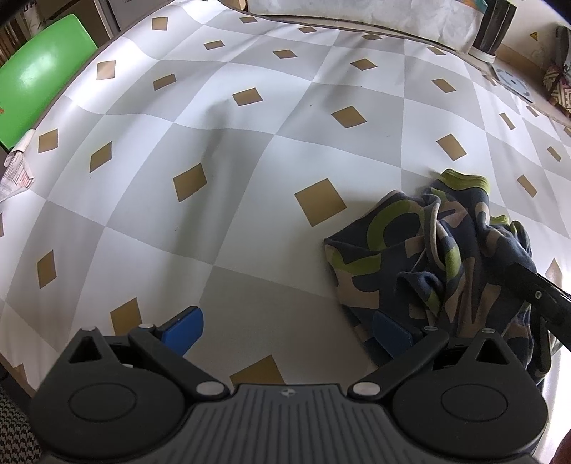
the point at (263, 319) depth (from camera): 23 centimetres
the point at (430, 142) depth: 34 centimetres
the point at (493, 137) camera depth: 35 centimetres
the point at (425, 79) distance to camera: 40 centimetres
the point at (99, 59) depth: 34 centimetres
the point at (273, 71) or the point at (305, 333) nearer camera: The point at (305, 333)
